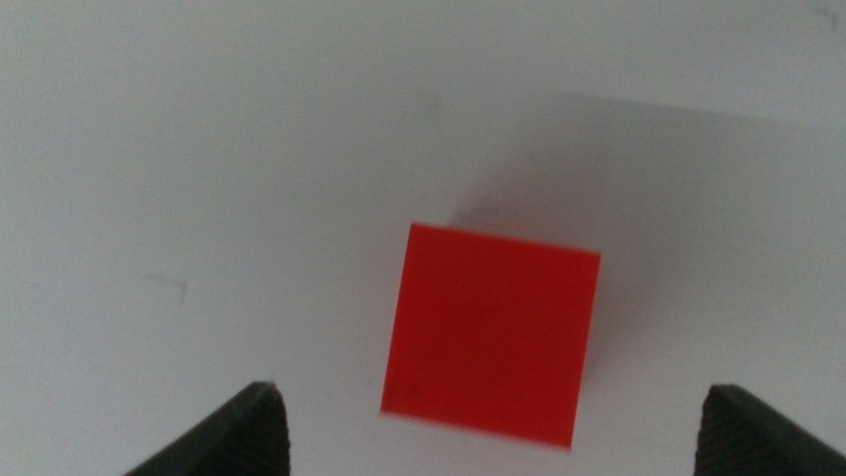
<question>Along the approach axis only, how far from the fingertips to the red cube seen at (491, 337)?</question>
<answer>Estimated 51 millimeters.</answer>
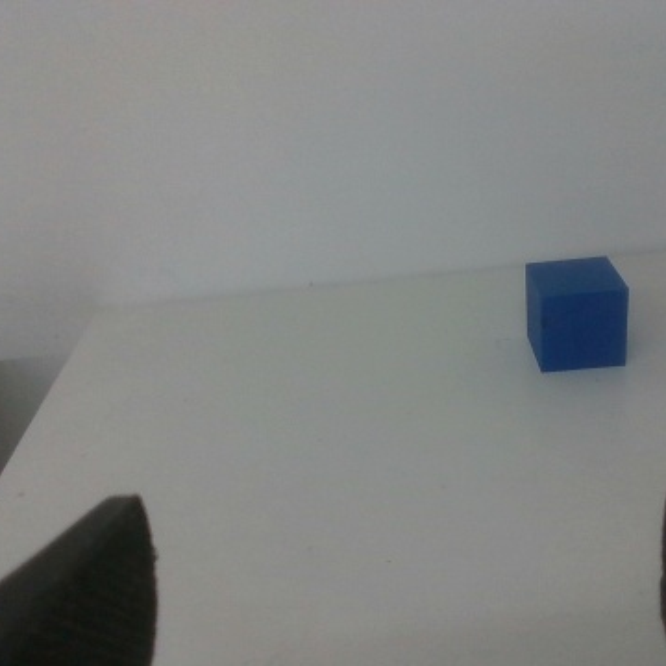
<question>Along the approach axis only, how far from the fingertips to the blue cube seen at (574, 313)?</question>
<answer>Estimated 347 millimeters.</answer>
